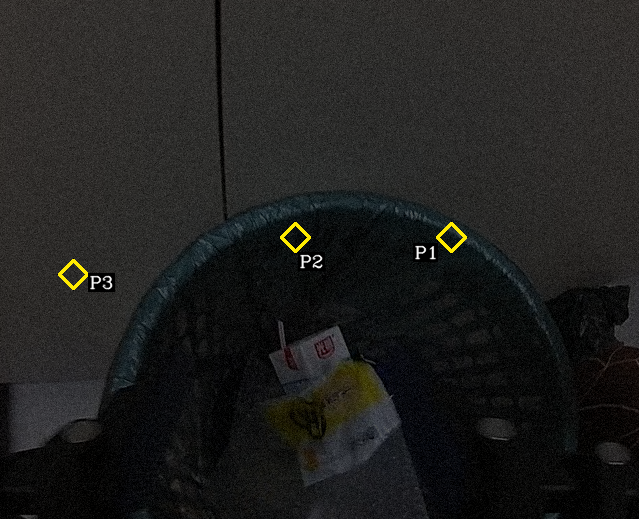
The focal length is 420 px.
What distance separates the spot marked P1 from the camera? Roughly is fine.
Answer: 28cm
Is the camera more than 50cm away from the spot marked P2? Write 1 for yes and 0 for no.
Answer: 0
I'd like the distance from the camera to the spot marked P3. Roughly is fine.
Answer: 28cm
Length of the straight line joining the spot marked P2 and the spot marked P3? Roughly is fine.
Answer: 17cm
